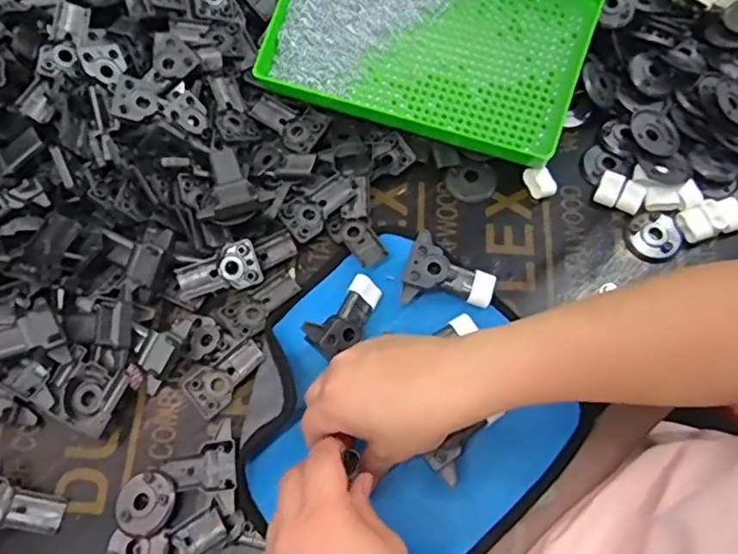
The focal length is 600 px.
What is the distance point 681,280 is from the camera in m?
0.341

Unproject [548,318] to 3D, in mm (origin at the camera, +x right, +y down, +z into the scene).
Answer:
(102, 24, 340)

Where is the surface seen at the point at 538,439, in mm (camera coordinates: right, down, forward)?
(113, 108, 399)

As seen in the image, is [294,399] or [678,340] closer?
[678,340]

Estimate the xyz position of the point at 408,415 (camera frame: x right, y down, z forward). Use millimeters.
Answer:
(22, 78, 334)

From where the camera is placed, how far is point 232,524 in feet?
1.285

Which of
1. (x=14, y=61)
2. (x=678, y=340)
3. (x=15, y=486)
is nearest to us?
(x=678, y=340)

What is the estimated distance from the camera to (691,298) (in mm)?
327

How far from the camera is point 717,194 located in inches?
18.15

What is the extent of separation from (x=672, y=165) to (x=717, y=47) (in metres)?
0.127

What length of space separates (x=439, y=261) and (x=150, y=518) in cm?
26.1

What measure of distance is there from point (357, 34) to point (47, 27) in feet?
0.778

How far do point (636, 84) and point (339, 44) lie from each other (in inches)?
9.65

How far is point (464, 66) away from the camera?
477 mm

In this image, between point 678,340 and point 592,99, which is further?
point 592,99

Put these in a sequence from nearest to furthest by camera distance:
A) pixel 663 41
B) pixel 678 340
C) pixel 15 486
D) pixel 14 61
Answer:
pixel 678 340
pixel 15 486
pixel 14 61
pixel 663 41

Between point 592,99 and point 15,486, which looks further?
point 592,99

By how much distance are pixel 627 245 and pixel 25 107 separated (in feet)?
1.504

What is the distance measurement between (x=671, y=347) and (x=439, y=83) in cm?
27.0

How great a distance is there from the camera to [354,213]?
0.468 meters

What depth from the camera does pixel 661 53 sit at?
49.1 centimetres

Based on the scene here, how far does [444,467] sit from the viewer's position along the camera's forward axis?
0.382 metres

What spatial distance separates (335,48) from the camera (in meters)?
0.492
